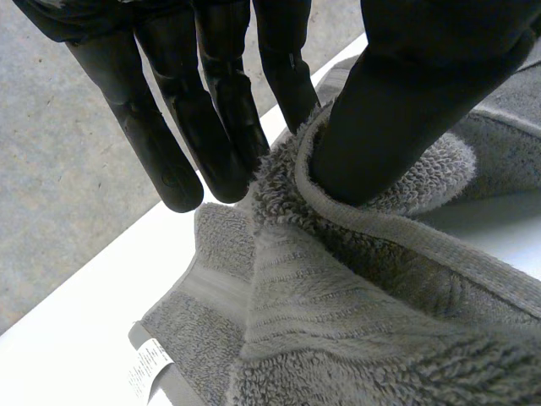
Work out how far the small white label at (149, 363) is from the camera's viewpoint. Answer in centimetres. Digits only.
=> 27.4
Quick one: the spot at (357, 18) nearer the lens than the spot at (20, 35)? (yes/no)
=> no
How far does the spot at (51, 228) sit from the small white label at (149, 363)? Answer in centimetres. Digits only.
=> 46.2
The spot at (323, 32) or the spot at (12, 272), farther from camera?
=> spot at (323, 32)
